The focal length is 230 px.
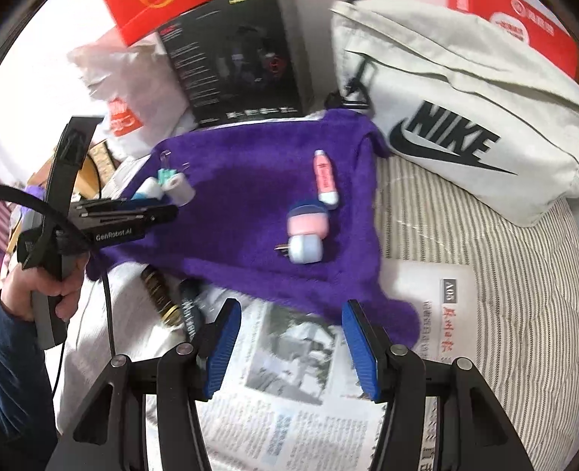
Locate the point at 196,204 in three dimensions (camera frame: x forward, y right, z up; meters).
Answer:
(0.269, -0.115, 0.039)

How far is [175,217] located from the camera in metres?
0.24

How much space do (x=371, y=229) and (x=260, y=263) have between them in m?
0.10

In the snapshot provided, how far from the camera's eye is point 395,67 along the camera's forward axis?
172 millimetres

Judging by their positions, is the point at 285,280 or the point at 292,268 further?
the point at 292,268

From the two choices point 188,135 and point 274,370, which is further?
point 188,135

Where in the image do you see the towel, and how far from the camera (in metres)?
[249,184], 0.266 metres

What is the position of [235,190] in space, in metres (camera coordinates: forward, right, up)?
(0.266, -0.064, 0.054)

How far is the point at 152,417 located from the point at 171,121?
0.46 m

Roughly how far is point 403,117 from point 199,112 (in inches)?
13.95

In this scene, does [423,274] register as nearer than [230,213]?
Yes

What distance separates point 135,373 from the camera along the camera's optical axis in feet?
0.20

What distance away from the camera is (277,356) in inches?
6.30

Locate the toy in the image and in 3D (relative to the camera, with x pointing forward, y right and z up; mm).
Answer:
(305,229), at (193, 14, 5)

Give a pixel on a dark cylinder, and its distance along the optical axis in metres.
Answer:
(188, 308), 0.185 metres

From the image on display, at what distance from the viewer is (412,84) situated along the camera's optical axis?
167mm

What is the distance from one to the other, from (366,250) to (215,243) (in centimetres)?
14.8

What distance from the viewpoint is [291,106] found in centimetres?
33.6

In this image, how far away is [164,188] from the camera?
0.26m

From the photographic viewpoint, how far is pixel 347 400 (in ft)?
0.43
